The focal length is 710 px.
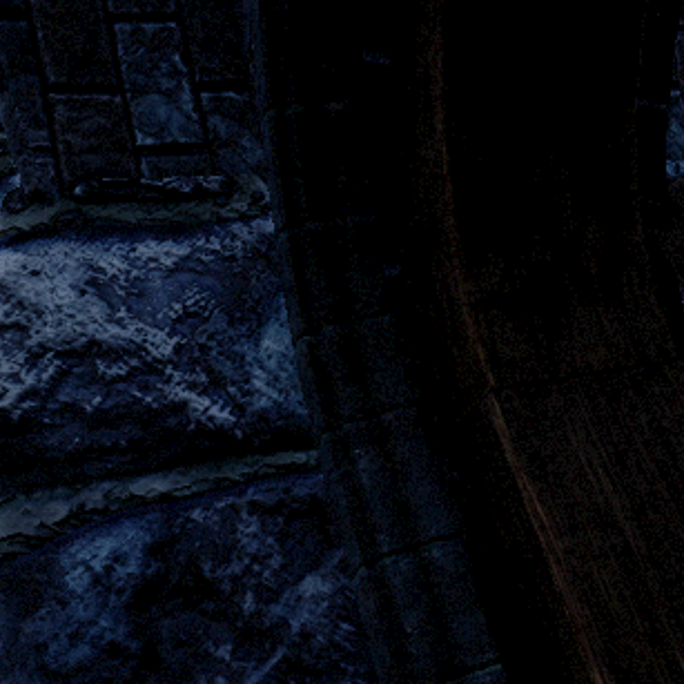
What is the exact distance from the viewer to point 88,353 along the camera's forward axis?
153cm

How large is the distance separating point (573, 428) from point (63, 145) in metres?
1.36

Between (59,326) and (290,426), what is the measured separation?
0.51 m

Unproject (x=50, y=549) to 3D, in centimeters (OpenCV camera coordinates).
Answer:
(-51, 38, 131)

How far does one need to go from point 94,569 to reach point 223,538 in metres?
0.23

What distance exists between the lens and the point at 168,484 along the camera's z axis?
1.40 metres

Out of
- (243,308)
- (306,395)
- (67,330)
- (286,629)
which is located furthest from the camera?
(243,308)

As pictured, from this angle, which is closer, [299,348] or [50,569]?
[299,348]

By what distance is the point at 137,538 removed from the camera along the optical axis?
1331mm

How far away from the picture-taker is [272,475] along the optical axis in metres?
1.44

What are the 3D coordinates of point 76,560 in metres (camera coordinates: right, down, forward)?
(-0.46, 0.40, 1.29)

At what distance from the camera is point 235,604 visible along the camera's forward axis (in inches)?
50.6

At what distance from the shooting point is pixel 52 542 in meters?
1.31

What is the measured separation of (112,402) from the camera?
4.84 feet

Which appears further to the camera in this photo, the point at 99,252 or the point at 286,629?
the point at 99,252

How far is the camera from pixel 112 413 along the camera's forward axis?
1462mm

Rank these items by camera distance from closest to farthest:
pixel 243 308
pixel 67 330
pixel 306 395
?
pixel 306 395, pixel 67 330, pixel 243 308

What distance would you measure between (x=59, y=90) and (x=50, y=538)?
107cm

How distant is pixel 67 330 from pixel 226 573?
23.8 inches

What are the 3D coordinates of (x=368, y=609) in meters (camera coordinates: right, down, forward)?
(0.04, 0.38, 0.98)

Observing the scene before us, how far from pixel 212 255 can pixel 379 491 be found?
865 millimetres

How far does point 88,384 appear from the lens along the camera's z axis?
149 cm
